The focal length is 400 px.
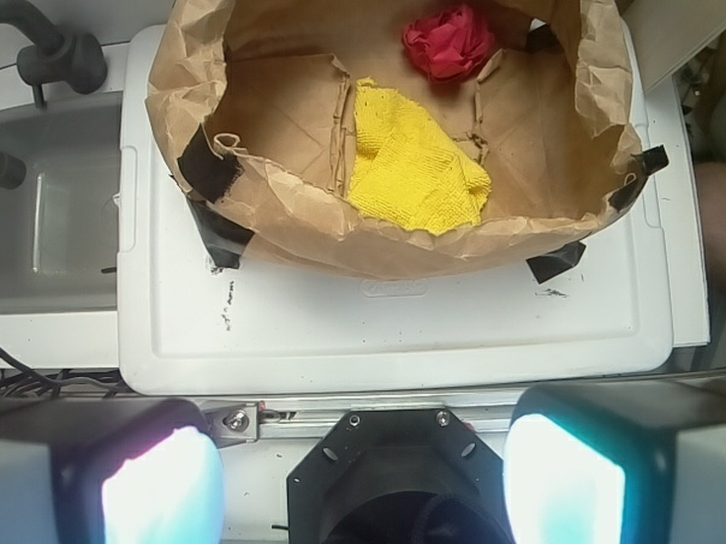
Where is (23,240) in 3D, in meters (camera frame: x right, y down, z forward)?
(-0.289, -0.028, 0.310)

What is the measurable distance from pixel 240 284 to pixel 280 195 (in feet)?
0.46

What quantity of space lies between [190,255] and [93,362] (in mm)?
113

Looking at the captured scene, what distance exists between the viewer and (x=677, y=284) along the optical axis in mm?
297

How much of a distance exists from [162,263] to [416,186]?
197 mm

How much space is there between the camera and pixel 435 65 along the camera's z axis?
10.85 inches

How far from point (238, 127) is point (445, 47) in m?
0.16

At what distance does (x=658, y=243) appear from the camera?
0.30 m

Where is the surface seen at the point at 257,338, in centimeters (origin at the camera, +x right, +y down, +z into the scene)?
(-7.7, 4.9, 28.8)

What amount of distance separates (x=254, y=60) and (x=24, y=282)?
263mm

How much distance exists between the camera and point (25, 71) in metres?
0.29

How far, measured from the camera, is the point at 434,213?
25.9 centimetres

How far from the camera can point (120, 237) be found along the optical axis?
0.969 ft

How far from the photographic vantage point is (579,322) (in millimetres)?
292

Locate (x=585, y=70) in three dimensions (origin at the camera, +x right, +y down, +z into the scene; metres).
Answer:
(0.120, -0.108, 0.208)

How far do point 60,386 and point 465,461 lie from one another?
31.2 centimetres

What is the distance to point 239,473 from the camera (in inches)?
10.94

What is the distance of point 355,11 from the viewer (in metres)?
0.29
